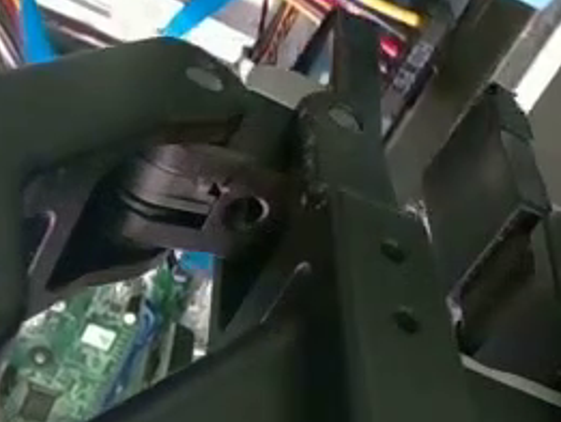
Query: How much distance separates the camera from pixel x=39, y=358 in cm? A rough figure will do.
Result: 41 cm
Query: Let me know the depth of pixel x=80, y=67. Use cm. A rough figure will do.
Result: 10 cm
Query: Which is farther away in this picture, pixel x=495, y=261 or pixel x=446, y=95?
Result: pixel x=446, y=95
Query: Is pixel x=207, y=390 at less than 10 cm from the camera?
Result: yes
Query: Please tell me the depth of pixel x=65, y=147 as seen from the camera. Use cm. A rough figure will do.
Result: 9 cm
